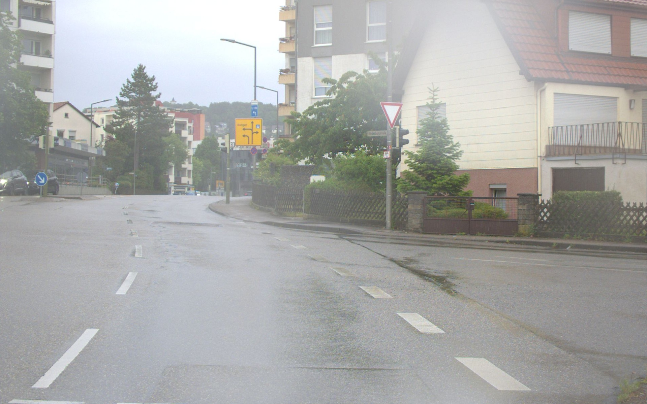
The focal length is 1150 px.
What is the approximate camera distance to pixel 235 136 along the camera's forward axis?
51.3m

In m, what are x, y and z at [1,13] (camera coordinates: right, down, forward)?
(-20.19, -11.57, 72.89)

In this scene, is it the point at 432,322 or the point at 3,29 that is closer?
the point at 432,322

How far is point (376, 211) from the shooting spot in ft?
109

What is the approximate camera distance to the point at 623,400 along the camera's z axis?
7656 mm

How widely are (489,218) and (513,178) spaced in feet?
8.74

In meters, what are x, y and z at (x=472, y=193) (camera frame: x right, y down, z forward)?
(4.22, -0.14, 32.19)

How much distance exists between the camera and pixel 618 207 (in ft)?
90.5

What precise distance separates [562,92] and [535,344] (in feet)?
75.3

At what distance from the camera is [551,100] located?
1298 inches

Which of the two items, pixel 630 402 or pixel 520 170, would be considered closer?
pixel 630 402

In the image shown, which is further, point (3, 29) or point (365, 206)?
point (3, 29)

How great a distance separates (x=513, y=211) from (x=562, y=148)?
2.48 meters

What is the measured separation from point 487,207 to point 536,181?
6.29ft

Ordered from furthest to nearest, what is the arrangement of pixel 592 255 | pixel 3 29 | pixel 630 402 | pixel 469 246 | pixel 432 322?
1. pixel 3 29
2. pixel 469 246
3. pixel 592 255
4. pixel 432 322
5. pixel 630 402

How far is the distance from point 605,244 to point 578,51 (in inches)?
378

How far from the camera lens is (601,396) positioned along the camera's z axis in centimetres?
836

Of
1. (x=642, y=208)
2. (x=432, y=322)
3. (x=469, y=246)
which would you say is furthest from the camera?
(x=642, y=208)

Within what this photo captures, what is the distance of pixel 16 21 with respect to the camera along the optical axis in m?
74.7

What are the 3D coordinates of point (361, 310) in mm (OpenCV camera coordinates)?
(459, 1270, 13083)

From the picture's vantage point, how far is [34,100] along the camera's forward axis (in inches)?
2942

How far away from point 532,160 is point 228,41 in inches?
1250

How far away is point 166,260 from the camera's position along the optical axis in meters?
19.0
